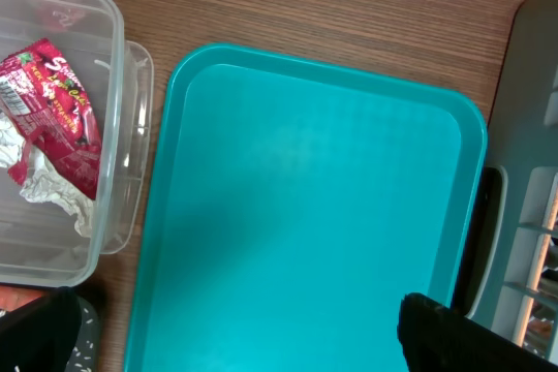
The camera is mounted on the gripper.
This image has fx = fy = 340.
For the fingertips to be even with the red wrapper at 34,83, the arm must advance 21.0cm.
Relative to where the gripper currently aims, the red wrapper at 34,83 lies 16.8cm left and 2.9cm up.
